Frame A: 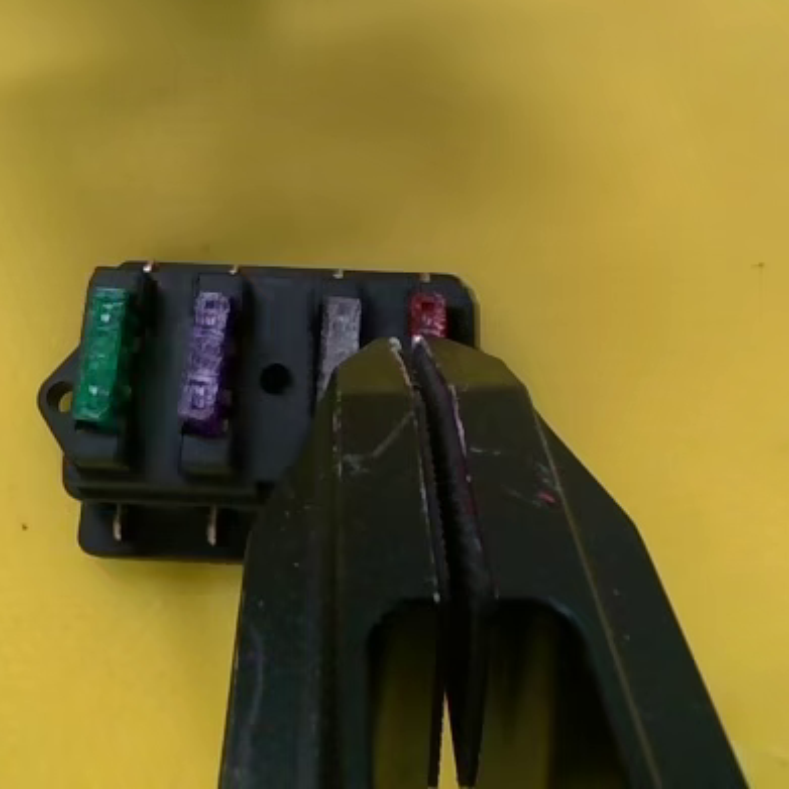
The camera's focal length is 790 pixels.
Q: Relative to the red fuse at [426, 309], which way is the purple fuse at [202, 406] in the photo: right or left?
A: left
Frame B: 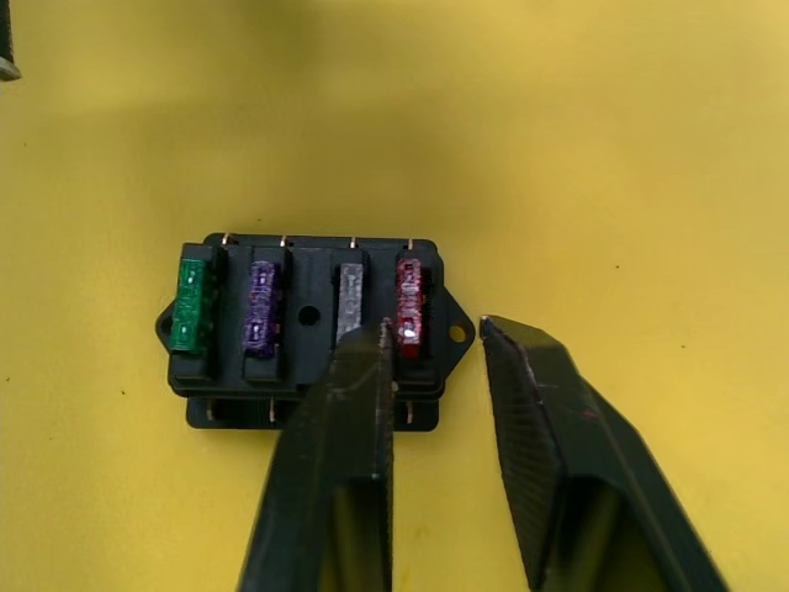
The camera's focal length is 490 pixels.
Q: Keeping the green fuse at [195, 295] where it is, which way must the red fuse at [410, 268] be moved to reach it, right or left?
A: left
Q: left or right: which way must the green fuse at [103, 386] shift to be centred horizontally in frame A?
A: right
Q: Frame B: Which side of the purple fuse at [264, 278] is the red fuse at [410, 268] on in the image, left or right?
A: right
